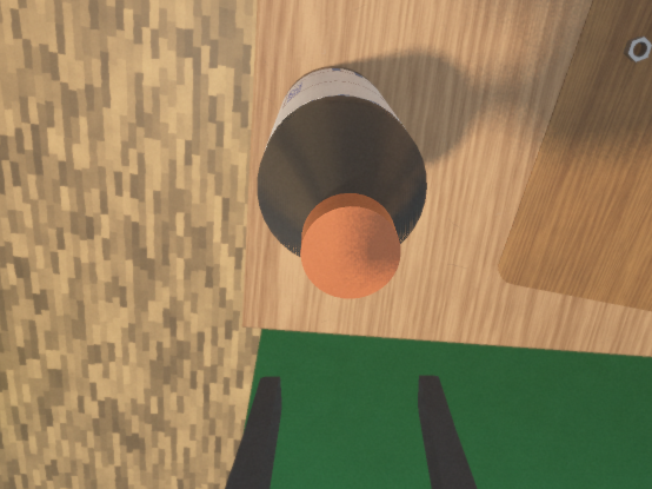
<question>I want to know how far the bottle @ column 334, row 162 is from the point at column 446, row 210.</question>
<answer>I get 21.3 centimeters.</answer>
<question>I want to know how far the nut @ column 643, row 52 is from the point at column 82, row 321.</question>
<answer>I get 132.4 centimeters.</answer>
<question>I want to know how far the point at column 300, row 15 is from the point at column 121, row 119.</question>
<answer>I get 95.9 centimeters.</answer>
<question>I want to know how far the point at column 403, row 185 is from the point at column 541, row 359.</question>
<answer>I get 79.3 centimeters.</answer>
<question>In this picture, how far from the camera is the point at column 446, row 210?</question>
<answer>Somewhere near 39.5 centimeters.</answer>
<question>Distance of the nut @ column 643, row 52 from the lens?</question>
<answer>About 35.2 centimeters from the camera.</answer>
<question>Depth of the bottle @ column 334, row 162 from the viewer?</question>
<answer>Roughly 19.8 centimeters.</answer>
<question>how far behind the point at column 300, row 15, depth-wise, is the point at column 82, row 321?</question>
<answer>by 103.8 centimeters</answer>
